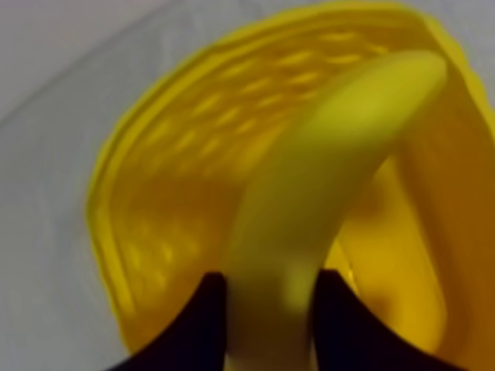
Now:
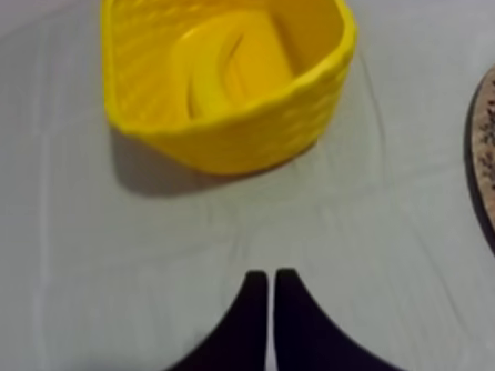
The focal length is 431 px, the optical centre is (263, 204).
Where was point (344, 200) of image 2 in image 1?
out of view
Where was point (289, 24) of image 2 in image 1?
[415, 156]
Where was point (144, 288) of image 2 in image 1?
out of view
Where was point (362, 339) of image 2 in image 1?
out of view
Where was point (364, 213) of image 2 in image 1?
out of view
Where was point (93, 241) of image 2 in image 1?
out of view
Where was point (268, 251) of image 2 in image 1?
out of view
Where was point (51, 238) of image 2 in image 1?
out of view
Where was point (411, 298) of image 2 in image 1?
out of view
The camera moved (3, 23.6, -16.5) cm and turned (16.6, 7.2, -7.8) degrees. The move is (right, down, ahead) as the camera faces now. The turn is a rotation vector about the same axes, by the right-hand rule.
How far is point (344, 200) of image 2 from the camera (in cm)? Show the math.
Match in image 1: out of view, so can't triangulate
Depth ~ 35.6 cm
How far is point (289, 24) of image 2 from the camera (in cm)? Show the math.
Match in image 1: (415, 156)
Lens distortion: too large to triangulate
Depth ~ 41.1 cm
